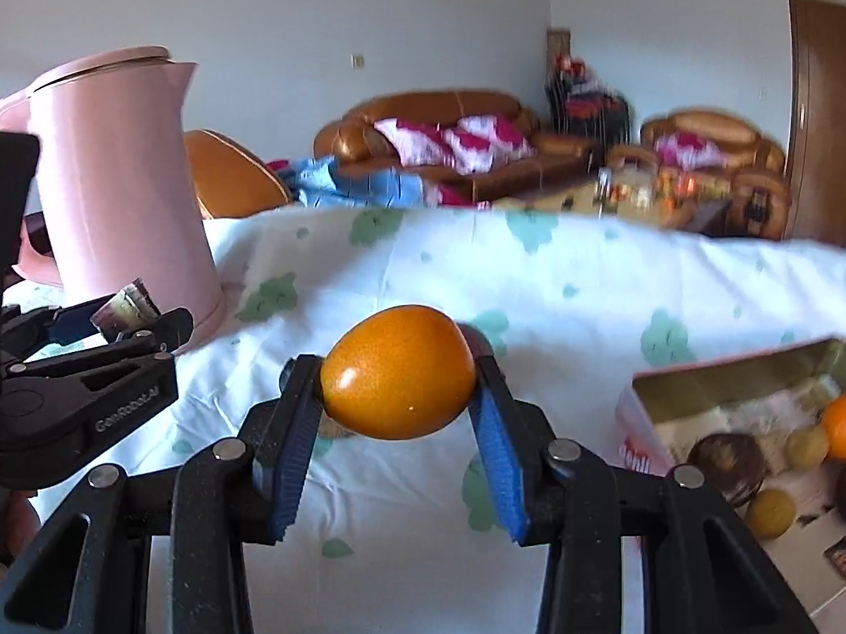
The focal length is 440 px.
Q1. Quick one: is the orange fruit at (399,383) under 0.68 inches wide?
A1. no

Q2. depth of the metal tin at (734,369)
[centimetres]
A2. Maybe 18.2 centimetres.

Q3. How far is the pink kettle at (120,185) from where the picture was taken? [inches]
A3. Its depth is about 10.1 inches.

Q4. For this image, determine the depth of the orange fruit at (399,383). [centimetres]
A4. The depth is 9.8 centimetres.

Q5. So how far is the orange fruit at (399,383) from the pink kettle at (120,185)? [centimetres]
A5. Estimated: 26.1 centimetres.

